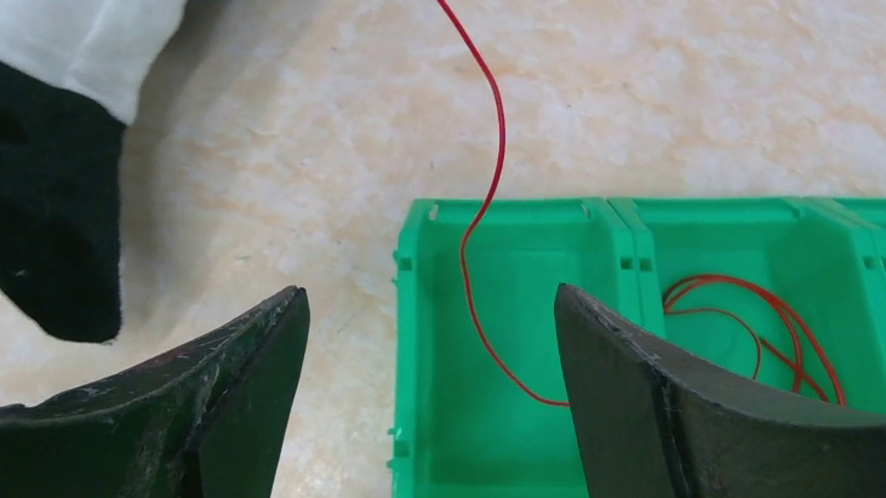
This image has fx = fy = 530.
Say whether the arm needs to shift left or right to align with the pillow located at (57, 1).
left

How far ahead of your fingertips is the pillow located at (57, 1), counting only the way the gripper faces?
19.5 centimeters

